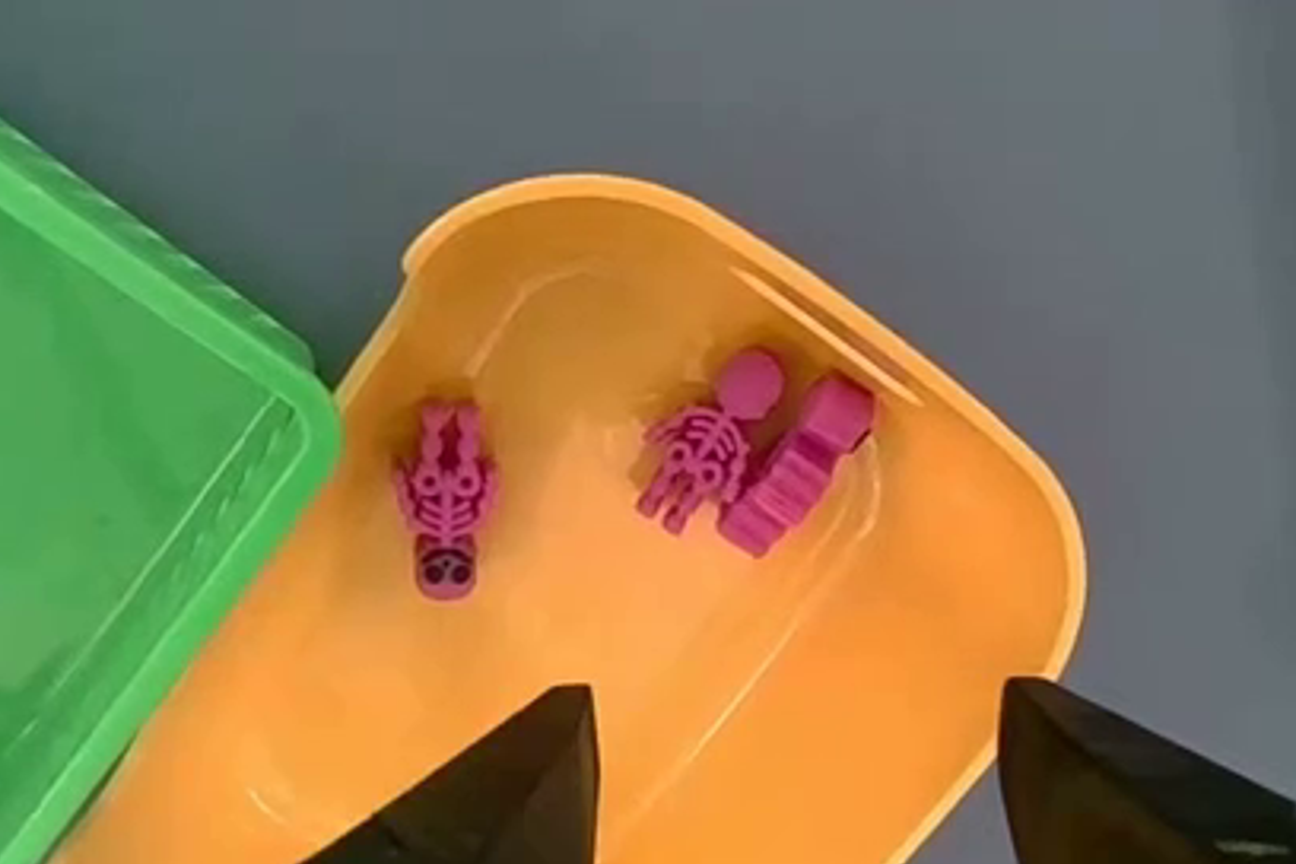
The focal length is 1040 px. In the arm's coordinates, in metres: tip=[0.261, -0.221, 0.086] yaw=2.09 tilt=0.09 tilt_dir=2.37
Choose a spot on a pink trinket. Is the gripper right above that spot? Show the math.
Pink trinket: pixel (706, 443)
Spot straight below the gripper: (716, 527)
Gap right in the image ≈ -0.002 m
Gap up in the image ≈ 0.015 m
Image right, in the arm's axes = (cos(yaw), sin(yaw)) = (cos(2.09), sin(2.09)) = (-0.496, 0.868)
Image up, in the arm's axes = (-sin(yaw), cos(yaw)) = (-0.868, -0.496)
Move = gap right × image right + gap up × image up = -0.002 × (-0.496, 0.868) + 0.015 × (-0.868, -0.496) = (-0.012, -0.009) m
Target = tip + move = (0.261, -0.221) + (-0.012, -0.009) = (0.249, -0.230) m
Distance to move = √((-0.012)² + (-0.009)²) = 0.015 m
Lined up (within 0.02 m)? 0.015 < 0.02, so yes
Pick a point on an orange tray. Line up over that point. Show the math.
Orange tray: pixel (798, 671)
Spot straight below the gripper: (716, 527)
Gap right in the image ≈ 0.016 m
Gap up in the image ≈ -0.030 m
Image right, in the arm's axes = (cos(yaw), sin(yaw)) = (cos(2.09), sin(2.09)) = (-0.496, 0.868)
Image up, in the arm's axes = (-sin(yaw), cos(yaw)) = (-0.868, -0.496)
Move = gap right × image right + gap up × image up = 0.016 × (-0.496, 0.868) + (-0.030) × (-0.868, -0.496) = (0.018, 0.029) m
Target = tip + move = (0.261, -0.221) + (0.018, 0.029) = (0.279, -0.192) m
Distance to move = √(0.018² + 0.029²) = 0.034 m
Already lined up (within 0.02 m)? 0.034 ≥ 0.02, so no
